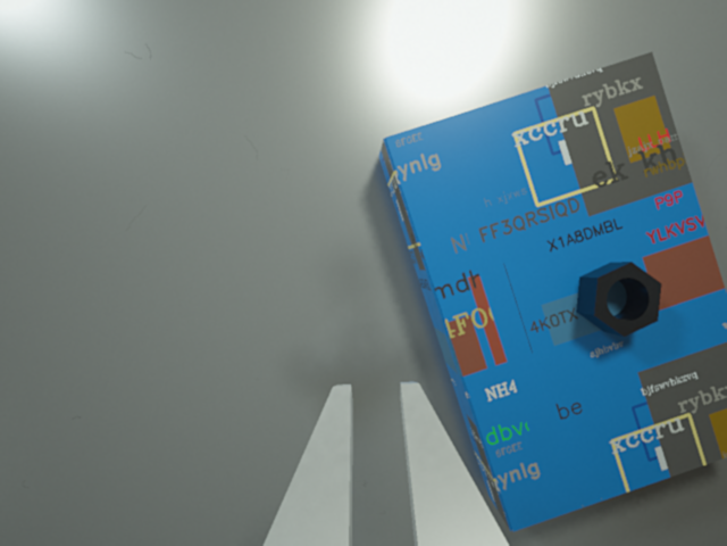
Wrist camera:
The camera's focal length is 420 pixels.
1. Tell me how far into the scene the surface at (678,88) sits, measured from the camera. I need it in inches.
8.2
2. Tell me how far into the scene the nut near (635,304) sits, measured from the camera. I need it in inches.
6.8
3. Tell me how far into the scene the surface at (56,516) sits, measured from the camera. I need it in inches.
7.9
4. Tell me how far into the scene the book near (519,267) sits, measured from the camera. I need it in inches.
7.0
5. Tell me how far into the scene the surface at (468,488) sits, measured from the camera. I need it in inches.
3.5
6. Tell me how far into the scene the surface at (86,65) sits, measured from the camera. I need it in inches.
7.8
